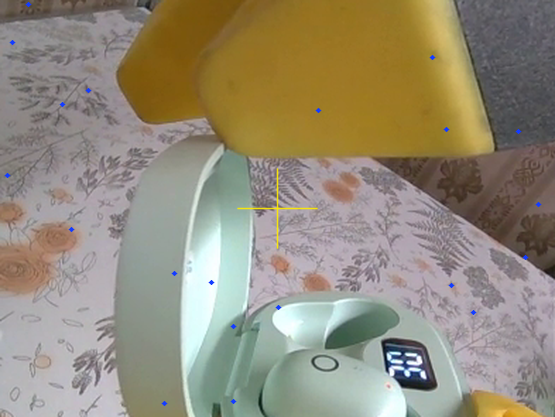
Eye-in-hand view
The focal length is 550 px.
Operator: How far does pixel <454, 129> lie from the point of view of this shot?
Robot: About 7.2 cm from the camera.
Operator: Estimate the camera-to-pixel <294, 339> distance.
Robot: The depth is 10.3 cm.
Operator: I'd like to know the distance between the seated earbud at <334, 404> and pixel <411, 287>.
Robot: I'd say 51.1 cm.
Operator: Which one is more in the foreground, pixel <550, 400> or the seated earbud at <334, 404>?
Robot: Should be the seated earbud at <334, 404>.
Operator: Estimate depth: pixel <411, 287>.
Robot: Around 56.3 cm.
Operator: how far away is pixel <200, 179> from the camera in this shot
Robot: Somewhere near 7.4 cm.
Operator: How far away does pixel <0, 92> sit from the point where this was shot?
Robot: Pixel <0, 92> sits about 54.1 cm away.
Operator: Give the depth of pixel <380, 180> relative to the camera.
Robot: Around 72.3 cm.
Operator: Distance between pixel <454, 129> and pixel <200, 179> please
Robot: Around 3.4 cm, point to point.
